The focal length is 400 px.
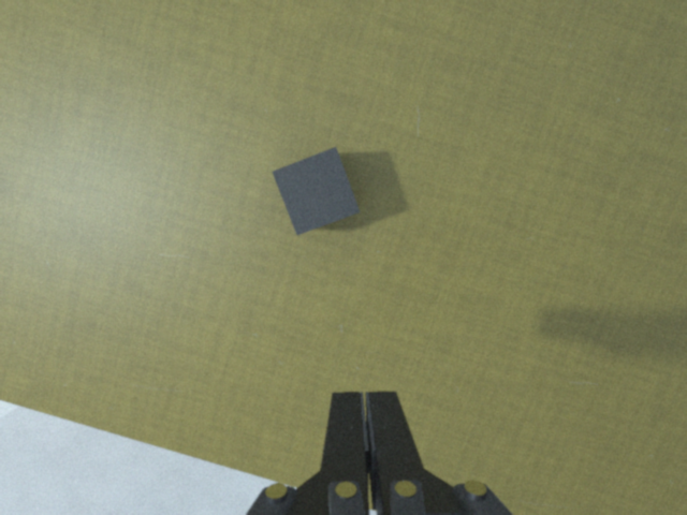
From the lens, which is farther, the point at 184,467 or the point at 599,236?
the point at 184,467

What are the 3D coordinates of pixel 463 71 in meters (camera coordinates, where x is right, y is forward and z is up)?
(0.073, 0.246, 0.114)

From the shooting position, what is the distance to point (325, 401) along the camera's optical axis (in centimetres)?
28.3

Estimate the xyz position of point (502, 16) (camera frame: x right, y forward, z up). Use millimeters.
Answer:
(95, 241, 144)

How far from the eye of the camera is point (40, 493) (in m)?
0.551

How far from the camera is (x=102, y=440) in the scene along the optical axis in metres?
0.672

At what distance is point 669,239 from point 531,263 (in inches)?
3.48

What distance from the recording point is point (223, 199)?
0.858ft

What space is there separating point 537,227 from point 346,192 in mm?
131

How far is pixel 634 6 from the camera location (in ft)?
0.783

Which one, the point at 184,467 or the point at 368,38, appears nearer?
the point at 368,38

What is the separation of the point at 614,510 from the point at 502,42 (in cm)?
33.3

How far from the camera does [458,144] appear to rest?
25.3cm

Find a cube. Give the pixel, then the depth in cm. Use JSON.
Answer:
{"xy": [316, 191], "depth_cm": 22.2}

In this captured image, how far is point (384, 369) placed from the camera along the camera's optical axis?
0.278 m

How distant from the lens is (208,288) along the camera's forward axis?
272mm

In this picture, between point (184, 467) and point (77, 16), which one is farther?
point (184, 467)

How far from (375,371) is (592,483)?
0.178 m
